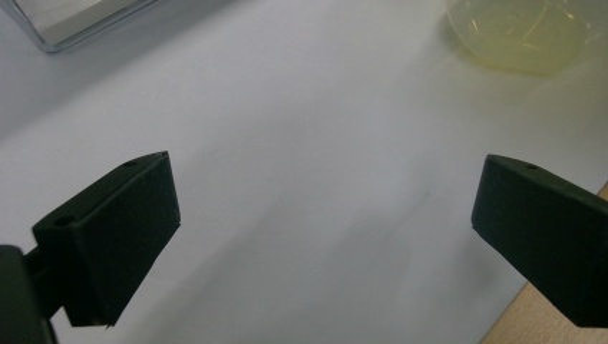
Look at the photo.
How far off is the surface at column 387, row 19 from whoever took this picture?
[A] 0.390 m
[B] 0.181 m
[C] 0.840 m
[B] 0.181 m

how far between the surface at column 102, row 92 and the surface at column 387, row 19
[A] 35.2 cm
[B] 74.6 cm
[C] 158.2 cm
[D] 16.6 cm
[D] 16.6 cm

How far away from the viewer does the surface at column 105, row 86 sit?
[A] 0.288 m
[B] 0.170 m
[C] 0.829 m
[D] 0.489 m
[B] 0.170 m

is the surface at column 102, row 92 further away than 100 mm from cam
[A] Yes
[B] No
[A] Yes

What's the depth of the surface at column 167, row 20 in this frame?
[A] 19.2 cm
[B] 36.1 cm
[A] 19.2 cm

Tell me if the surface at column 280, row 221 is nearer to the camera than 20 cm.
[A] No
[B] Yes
[B] Yes

